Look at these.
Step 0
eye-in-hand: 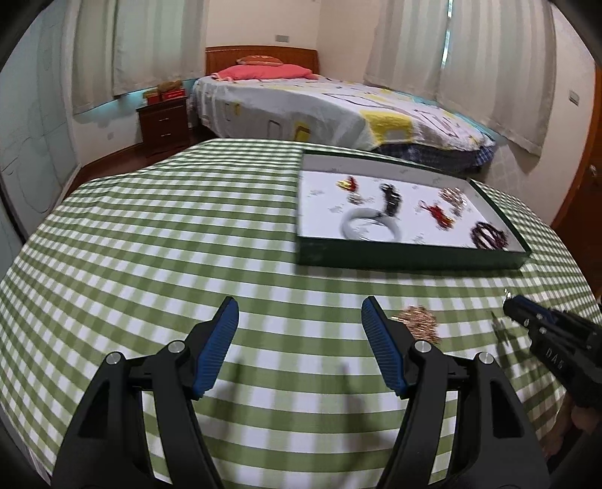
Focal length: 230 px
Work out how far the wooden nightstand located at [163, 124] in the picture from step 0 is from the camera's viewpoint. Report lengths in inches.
60.9in
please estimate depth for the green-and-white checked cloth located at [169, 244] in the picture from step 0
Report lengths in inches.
8.7in
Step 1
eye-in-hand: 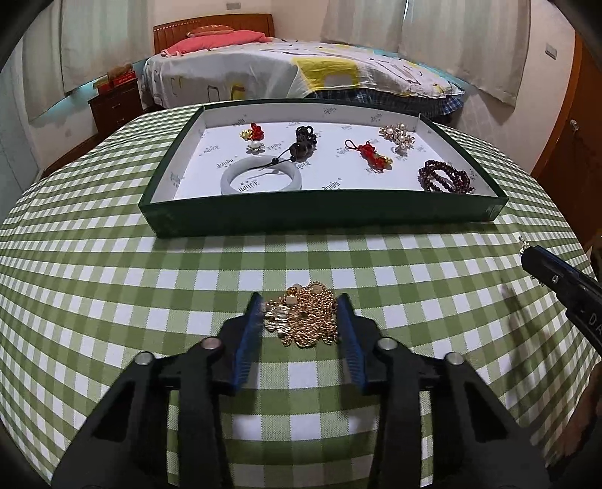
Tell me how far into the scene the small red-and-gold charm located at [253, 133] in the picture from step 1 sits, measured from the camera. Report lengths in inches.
9.7in
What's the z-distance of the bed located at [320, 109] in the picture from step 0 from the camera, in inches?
23.2in
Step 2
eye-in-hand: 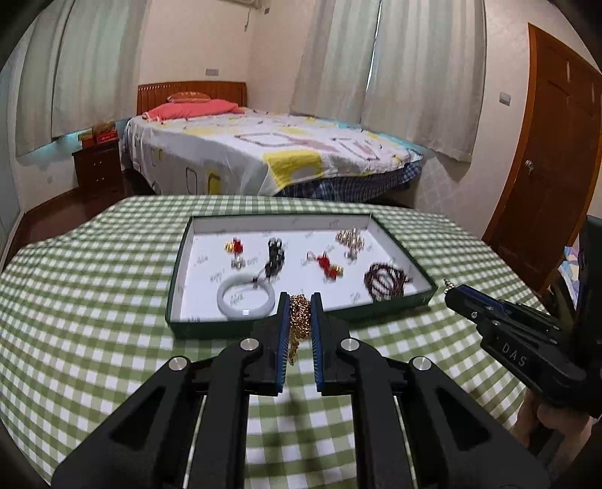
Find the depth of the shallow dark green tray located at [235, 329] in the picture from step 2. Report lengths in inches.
8.2in
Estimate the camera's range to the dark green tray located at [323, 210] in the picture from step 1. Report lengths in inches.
6.0in
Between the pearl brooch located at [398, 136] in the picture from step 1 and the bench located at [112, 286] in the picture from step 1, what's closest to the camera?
the bench
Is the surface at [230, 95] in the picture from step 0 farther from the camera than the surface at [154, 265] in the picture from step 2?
yes
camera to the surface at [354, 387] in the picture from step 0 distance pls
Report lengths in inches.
5.2in
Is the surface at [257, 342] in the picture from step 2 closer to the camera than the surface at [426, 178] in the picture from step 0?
yes
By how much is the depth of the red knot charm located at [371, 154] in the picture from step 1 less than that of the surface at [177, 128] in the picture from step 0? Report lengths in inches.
55.7in
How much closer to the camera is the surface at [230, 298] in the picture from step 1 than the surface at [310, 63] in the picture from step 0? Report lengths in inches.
81.0in
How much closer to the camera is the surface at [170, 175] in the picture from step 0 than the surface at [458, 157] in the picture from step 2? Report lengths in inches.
36.6in
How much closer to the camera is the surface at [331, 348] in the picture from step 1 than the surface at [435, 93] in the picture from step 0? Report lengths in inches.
48.6in
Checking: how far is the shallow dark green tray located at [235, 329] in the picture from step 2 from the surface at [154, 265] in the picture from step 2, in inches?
7.0in
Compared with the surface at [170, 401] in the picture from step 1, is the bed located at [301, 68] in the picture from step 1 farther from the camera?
yes
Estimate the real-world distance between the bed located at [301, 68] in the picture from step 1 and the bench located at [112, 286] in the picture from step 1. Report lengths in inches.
20.1in
